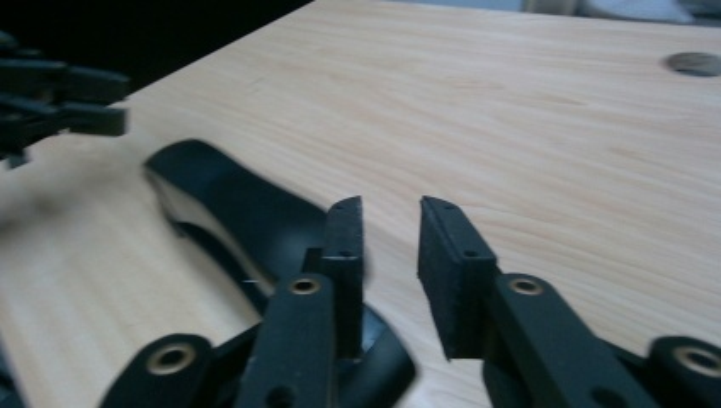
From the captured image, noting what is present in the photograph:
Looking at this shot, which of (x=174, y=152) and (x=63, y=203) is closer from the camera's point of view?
(x=174, y=152)

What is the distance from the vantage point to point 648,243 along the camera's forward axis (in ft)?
0.692

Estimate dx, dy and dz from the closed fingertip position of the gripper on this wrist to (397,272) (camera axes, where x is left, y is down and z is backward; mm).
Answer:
(-14, 35, -112)

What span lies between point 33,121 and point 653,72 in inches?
19.63

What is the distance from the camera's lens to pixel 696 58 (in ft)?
1.112

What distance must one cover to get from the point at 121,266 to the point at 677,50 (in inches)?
20.57

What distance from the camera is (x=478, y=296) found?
0.074 m

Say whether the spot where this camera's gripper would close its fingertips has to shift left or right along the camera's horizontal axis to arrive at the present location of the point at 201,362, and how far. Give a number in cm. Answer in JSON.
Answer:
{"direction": "left", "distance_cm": 3.3}

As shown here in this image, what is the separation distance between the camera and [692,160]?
251 millimetres

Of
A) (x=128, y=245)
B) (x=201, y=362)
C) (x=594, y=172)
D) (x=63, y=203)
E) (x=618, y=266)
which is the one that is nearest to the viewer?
(x=201, y=362)

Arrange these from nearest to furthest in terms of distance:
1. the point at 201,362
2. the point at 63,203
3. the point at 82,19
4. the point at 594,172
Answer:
1. the point at 201,362
2. the point at 594,172
3. the point at 63,203
4. the point at 82,19

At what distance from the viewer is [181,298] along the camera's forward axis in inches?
9.25

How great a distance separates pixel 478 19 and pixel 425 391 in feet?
1.523

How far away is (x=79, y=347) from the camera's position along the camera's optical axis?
220 millimetres

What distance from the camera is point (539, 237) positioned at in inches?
8.89

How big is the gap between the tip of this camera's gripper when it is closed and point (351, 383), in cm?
9.6

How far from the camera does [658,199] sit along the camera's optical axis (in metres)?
0.232

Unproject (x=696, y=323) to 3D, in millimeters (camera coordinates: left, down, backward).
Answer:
(-162, 58, -177)

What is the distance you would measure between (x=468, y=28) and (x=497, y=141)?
24.1 cm

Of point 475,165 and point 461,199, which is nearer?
point 461,199

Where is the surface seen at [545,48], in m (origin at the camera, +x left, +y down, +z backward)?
(-0.199, -0.167, -0.396)

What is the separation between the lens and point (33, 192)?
35.0 centimetres

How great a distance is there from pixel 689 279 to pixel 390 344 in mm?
161

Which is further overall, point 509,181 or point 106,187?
point 106,187

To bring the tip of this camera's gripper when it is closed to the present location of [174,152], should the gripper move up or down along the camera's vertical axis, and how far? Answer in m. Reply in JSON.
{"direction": "up", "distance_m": 0.044}

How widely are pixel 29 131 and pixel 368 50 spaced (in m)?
0.348

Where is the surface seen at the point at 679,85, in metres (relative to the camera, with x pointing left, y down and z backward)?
(-0.273, -0.101, -0.313)
